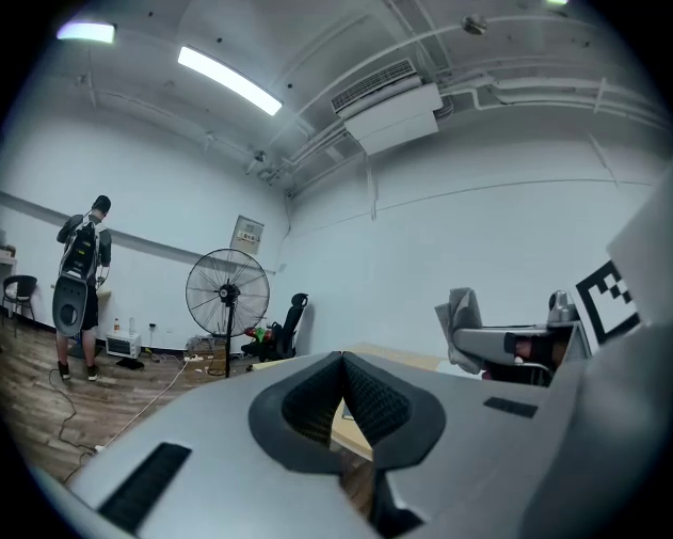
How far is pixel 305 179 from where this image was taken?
2612mm

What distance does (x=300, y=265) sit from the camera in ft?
7.765

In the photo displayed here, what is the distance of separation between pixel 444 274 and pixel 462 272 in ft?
0.457

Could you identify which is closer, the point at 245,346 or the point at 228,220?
the point at 245,346

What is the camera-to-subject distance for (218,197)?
1.979m

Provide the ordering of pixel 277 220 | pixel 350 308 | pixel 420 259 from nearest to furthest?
pixel 420 259, pixel 350 308, pixel 277 220

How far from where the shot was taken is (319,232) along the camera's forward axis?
223.5 cm

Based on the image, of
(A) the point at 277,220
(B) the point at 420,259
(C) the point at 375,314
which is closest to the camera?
(B) the point at 420,259

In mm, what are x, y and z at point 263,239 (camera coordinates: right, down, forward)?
(-1202, -497, 2536)

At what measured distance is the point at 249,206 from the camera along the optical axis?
7.671 feet

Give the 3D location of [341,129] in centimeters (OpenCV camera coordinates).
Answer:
(5.8, -167.0, 158.0)

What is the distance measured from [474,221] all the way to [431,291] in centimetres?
67.3

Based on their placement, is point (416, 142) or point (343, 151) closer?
point (416, 142)

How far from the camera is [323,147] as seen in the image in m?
1.876

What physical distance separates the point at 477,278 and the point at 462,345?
1194 mm

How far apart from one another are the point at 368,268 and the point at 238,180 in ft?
7.982

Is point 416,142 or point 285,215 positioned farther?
point 285,215

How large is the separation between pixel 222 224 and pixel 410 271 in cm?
251.3

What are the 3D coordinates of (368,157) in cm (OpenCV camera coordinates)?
(40.0, -142.2, 179.2)

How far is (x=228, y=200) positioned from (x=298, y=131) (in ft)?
4.635

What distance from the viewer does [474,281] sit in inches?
37.90

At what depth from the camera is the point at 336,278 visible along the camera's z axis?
72.62 inches

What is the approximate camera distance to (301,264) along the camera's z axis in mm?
2352
